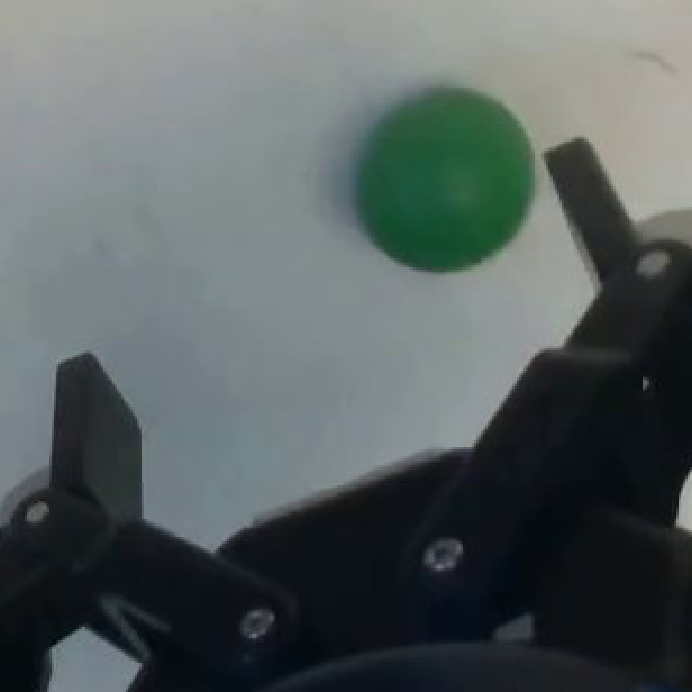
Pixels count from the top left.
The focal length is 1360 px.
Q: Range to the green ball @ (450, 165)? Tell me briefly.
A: The depth of the green ball @ (450, 165) is 12 inches.
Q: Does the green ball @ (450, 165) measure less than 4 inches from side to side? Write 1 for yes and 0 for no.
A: 1
